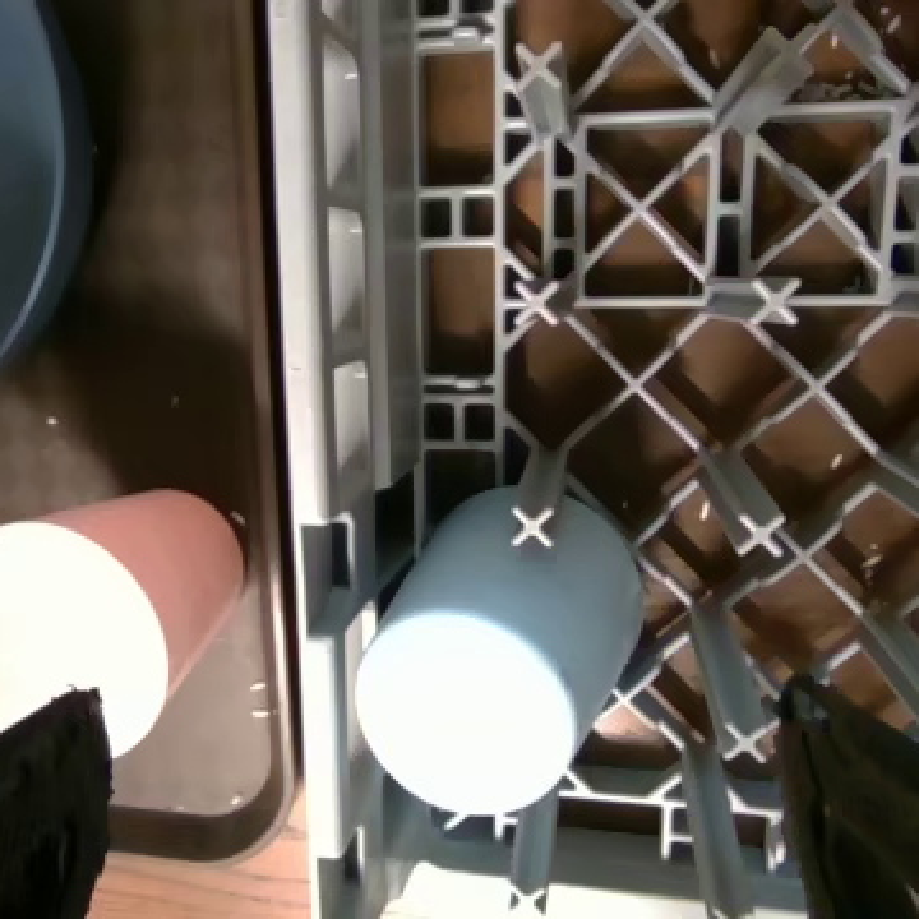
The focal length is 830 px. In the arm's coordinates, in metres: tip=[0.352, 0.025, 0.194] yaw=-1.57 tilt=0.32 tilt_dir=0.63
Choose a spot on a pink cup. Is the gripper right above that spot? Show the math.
Pink cup: pixel (90, 596)
Where the gripper would land: (522, 499)
Error right in the image ≈ -0.122 m
Error up in the image ≈ -0.031 m
Image right, in the arm's axes = (cos(yaw), sin(yaw)) = (cos(-1.57), sin(-1.57)) = (0.001, -1.000)
Image up, in the arm's axes = (-sin(yaw), cos(yaw)) = (1.000, 0.001)
Move = error right × image right + error up × image up = -0.122 × (0.001, -1.000) + (-0.031) × (1.000, 0.001) = (-0.031, 0.122) m
New position = tip + move = (0.352, 0.025) + (-0.031, 0.122) = (0.321, 0.147) m
Distance to move = √((-0.031)² + 0.122²) = 0.126 m
Lined up (within 0.02 m)? 0.126 ≥ 0.02, so no
